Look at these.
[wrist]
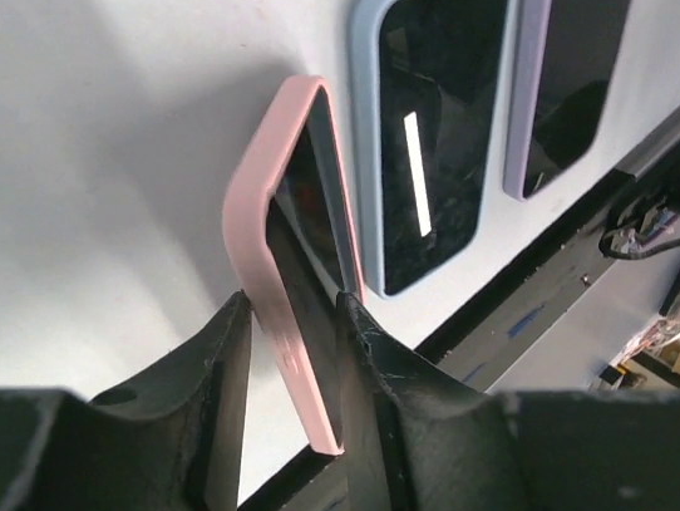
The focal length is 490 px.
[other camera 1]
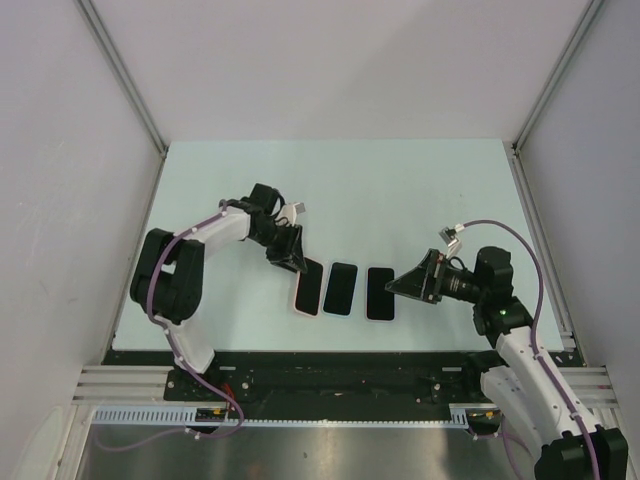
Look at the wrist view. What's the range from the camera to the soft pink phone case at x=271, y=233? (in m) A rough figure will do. 0.13 metres
